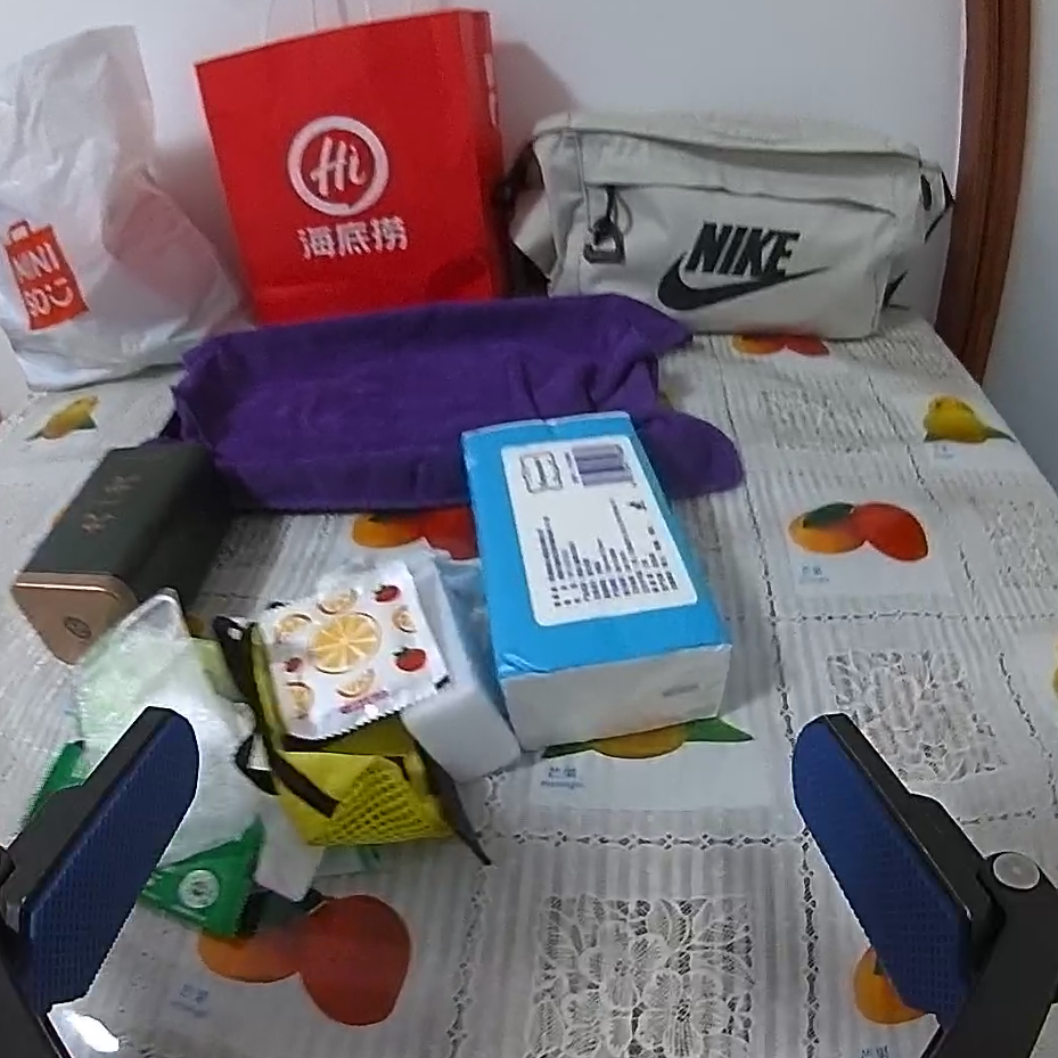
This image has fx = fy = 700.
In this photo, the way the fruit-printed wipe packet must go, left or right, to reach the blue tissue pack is right.
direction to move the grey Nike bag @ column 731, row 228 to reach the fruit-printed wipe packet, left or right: left
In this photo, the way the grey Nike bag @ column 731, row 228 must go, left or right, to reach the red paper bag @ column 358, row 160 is left.
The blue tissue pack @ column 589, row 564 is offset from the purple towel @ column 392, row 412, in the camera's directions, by 112mm to the right, 92mm down and 210mm back.
